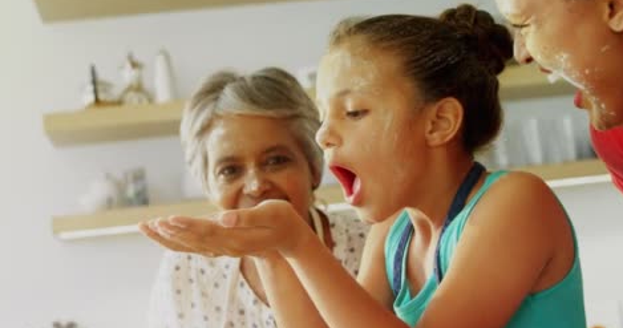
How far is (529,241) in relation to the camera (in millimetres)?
1244

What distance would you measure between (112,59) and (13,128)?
1.38 feet

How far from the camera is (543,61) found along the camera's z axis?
128cm

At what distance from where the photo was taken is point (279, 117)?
7.03 feet

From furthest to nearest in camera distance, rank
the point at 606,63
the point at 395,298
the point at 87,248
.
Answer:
the point at 87,248
the point at 395,298
the point at 606,63

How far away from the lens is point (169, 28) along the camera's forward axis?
3969mm

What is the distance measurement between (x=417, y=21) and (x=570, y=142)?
251 centimetres

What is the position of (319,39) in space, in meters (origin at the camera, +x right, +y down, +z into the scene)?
(0.03, -0.45, 4.01)

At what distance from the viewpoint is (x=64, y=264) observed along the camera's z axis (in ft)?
12.6

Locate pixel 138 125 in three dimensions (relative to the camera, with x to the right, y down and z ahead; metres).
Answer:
(-0.57, -0.13, 3.66)

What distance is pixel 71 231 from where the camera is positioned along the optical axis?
361cm

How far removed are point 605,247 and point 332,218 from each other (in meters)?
1.97

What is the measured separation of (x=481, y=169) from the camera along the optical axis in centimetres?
141

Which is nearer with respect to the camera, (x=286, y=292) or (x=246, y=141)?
(x=286, y=292)

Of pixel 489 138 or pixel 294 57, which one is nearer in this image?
pixel 489 138

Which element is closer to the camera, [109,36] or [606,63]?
[606,63]

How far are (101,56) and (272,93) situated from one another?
1914 mm

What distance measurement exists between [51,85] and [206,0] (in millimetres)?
629

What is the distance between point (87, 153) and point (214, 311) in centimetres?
179

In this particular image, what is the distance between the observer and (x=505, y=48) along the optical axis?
143cm

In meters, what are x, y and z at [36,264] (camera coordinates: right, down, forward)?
(-0.95, 0.35, 3.84)

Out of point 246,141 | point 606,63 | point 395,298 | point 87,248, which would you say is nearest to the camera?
point 606,63

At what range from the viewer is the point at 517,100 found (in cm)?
400
